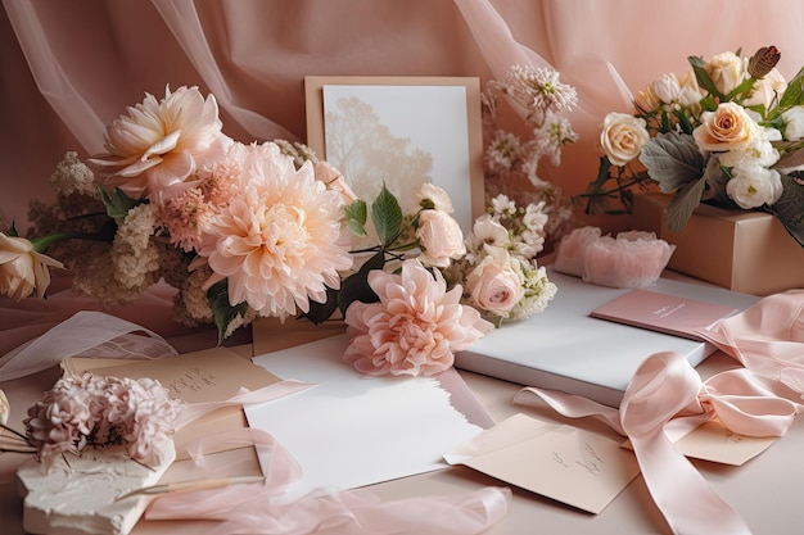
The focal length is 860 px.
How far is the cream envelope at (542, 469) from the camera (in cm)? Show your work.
Endpoints: (444, 456), (638, 473)
Actual size ≈ 16.3 cm
Size in pixels = √((638 − 444)² + (473 − 456)²) = 195 px
Depth = focal length × actual size / size in pixels = 860 × 16.3 / 195 = 71.9 cm
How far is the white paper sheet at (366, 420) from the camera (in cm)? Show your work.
Endpoints: (244, 410), (489, 425)
Actual size ≈ 22.6 cm
Size in pixels = √((489 − 244)² + (425 − 410)²) = 245 px
Depth = focal length × actual size / size in pixels = 860 × 22.6 / 245 = 79.3 cm
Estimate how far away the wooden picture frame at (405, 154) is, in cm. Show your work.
Endpoints: (306, 142), (483, 142)
Actual size ≈ 24.1 cm
Size in pixels = 483 − 306 = 177 px
Depth = focal length × actual size / size in pixels = 860 × 24.1 / 177 = 117.1 cm
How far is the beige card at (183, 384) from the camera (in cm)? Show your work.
Endpoints: (66, 373), (273, 375)
Actual size ≈ 21.3 cm
Size in pixels = √((273 − 66)² + (375 − 373)²) = 207 px
Depth = focal length × actual size / size in pixels = 860 × 21.3 / 207 = 88.5 cm
